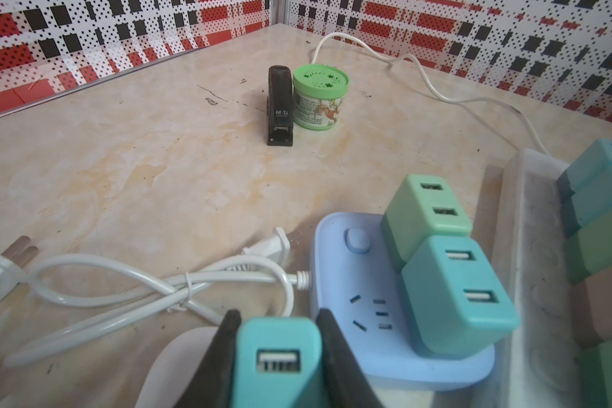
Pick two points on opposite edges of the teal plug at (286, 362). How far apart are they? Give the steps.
True span ≈ 2.4 cm
Opposite edges: (235, 362), (321, 362)
Span in the image = 321 − 235 = 86 px
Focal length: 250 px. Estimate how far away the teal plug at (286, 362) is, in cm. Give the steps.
Depth = focal length × true span ÷ span in the image = 250 × 2.4 ÷ 86 = 7.0 cm
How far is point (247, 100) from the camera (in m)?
0.355
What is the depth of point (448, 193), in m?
0.146
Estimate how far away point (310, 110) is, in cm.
29.9
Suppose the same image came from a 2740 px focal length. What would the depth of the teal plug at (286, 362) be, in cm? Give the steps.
Depth = focal length × true span ÷ span in the image = 2740 × 2.4 ÷ 86 = 76.5 cm
